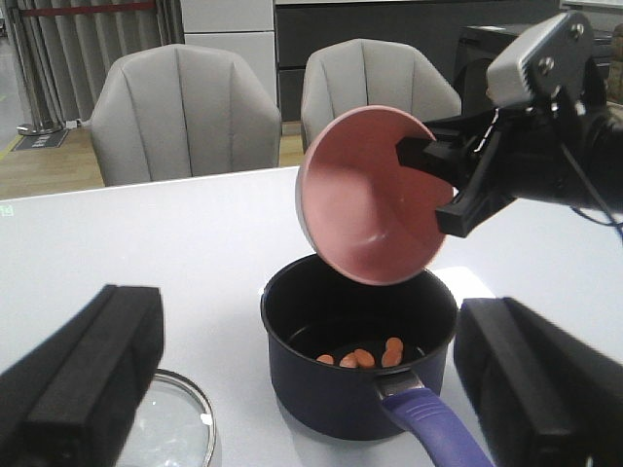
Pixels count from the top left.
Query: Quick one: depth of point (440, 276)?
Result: 0.60 meters
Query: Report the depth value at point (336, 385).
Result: 0.36 meters
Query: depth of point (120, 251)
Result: 0.67 meters
